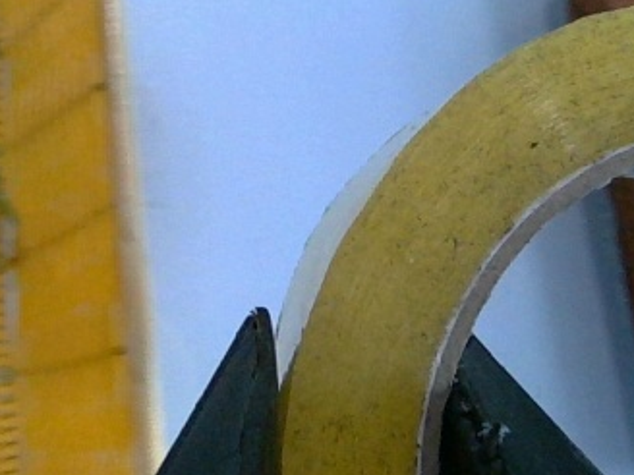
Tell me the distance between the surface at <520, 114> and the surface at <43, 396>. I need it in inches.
Somewhere around 9.5 in.
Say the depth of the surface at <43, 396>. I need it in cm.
Its depth is about 28.0 cm.
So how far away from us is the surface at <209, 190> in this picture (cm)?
I'd say 34.8 cm.
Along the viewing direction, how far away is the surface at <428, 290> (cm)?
Roughly 8.3 cm from the viewpoint.
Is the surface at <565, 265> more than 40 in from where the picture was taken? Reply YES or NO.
NO
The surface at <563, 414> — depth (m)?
It's 0.396 m away.
